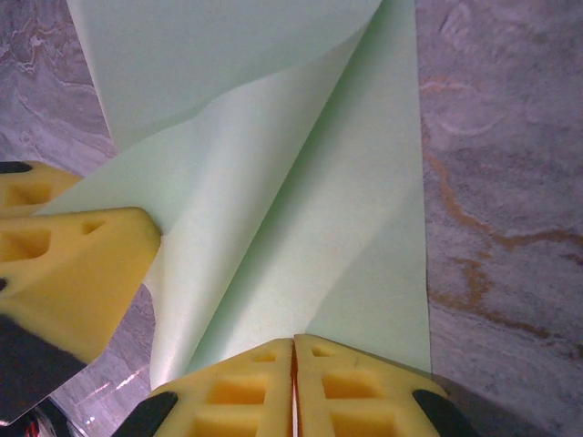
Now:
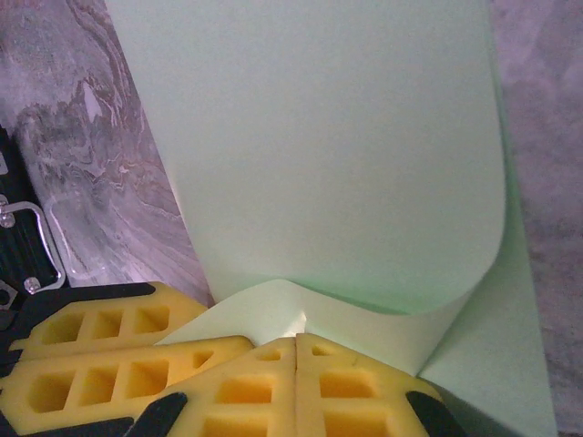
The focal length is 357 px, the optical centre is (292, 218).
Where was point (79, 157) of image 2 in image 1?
out of view
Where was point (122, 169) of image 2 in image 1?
[34, 41]
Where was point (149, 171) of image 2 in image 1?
[73, 35]
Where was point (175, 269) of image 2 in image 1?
[101, 163]
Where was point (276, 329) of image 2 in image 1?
[227, 199]
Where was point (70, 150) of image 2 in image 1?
out of view
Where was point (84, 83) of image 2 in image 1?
out of view
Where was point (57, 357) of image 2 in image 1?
out of view
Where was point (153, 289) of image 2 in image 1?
moved
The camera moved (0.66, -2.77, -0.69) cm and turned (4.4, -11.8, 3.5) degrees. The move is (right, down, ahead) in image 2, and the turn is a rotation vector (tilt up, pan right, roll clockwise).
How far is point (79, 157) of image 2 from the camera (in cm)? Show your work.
Match in image 1: out of view, so can't triangulate
Depth ~ 20.9 cm
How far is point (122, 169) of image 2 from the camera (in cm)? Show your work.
Match in image 1: (34, 41)
Lens distortion: small
With the camera's turn undone = (34, 41) rotated by (-4.4, 11.8, -3.5) degrees = (131, 103)
Shift in y = 103 - 169 = -66 px
Pixels from centre = 103 - 218 = -115 px
Depth = (focal length * move down - pixels from centre * move ahead) / shift = (357 * (-2.77) - (-115) * (-0.69)) / (-66) = (-988.89 - 79.35) / (-66) = -1068.24 / (-66) = 16.2 cm
